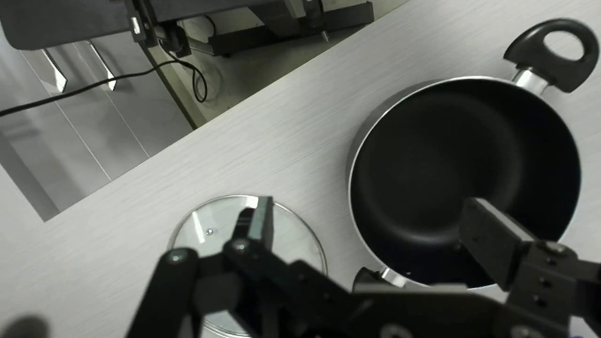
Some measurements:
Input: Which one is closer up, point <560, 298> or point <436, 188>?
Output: Point <560, 298>.
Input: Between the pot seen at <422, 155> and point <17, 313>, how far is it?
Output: Around 74.3 centimetres.
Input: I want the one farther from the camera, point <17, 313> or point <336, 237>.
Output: Point <17, 313>.
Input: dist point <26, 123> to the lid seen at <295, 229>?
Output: Around 57.3 centimetres.
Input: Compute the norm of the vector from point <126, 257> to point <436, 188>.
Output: Around 49.7 centimetres.
